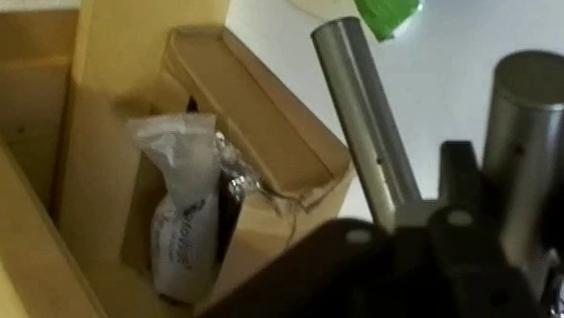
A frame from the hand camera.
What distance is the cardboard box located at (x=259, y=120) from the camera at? The cardboard box located at (x=259, y=120) appears at a camera distance of 17.2 inches.
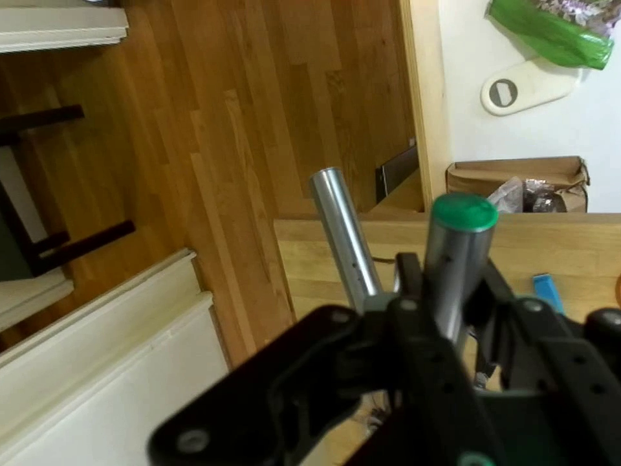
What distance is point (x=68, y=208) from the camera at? Point (x=68, y=208) appears at a camera distance of 95.2 inches.
